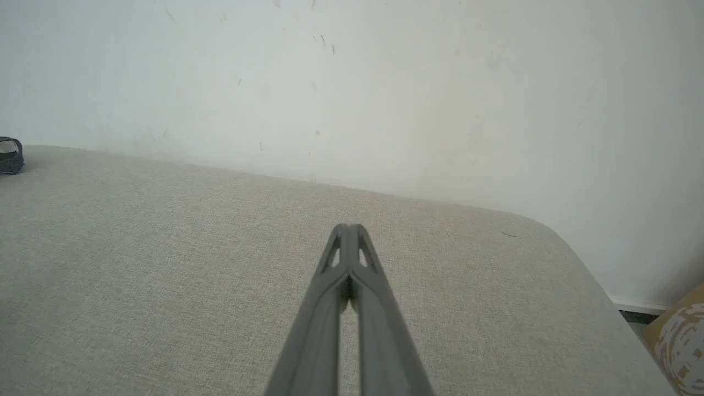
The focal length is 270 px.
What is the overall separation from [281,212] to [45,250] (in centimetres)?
24.9

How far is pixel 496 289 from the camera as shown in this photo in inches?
11.72

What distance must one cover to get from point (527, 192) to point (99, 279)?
659 millimetres

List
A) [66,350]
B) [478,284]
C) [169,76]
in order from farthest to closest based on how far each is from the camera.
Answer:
[169,76]
[478,284]
[66,350]

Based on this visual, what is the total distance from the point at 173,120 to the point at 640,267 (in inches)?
42.51

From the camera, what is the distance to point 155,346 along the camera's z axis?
0.209 meters

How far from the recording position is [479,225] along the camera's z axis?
40.2cm

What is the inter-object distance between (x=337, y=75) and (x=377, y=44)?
83 millimetres

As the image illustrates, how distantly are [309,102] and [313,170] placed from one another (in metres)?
0.148

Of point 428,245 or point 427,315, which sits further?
point 428,245

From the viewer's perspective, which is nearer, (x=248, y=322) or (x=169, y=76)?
(x=248, y=322)

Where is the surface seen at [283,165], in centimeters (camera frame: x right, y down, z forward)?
(-14.5, -6.8, 59.8)

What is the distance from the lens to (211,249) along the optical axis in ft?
0.963

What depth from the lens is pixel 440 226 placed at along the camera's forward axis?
1.257 ft

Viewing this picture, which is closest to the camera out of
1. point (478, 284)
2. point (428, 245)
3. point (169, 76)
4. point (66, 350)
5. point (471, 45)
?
point (66, 350)

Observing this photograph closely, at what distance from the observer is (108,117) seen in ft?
1.963

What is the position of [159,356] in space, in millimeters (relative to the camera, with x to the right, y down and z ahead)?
(-146, 123, 204)

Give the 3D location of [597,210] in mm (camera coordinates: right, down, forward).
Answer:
(494, 27, 524)

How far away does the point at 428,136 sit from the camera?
504mm

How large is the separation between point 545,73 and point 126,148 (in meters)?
0.872

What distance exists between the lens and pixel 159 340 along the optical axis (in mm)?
212

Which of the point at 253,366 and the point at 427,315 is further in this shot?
the point at 427,315

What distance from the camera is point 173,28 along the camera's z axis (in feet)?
1.519
